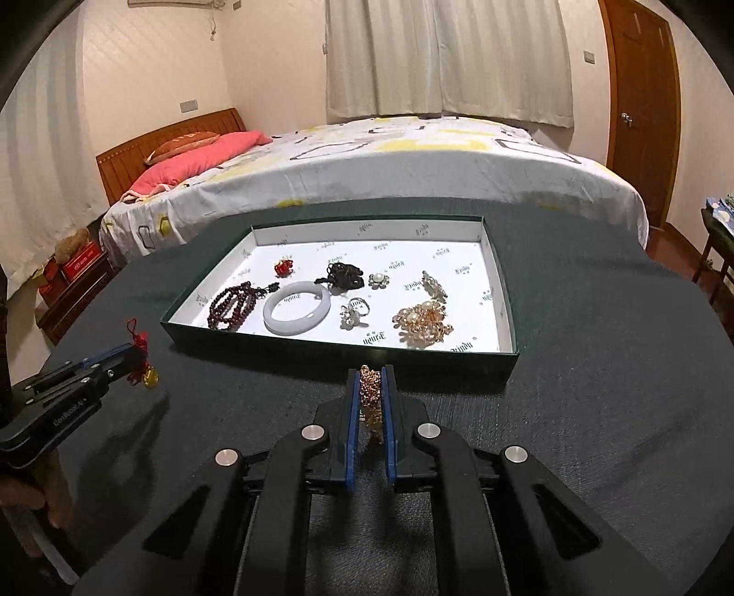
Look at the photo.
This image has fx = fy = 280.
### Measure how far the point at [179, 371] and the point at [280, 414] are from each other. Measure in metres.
Estimated: 0.130m.

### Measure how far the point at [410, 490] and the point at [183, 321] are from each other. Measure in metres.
Estimated: 0.300m.

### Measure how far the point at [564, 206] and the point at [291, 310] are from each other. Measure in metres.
Estimated: 0.536m.

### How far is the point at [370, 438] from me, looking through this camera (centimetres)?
Somewhere near 16.5cm.

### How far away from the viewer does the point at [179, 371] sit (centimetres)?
Roughly 22.5cm.

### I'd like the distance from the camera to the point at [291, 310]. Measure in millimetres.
Somewhere near 270mm.

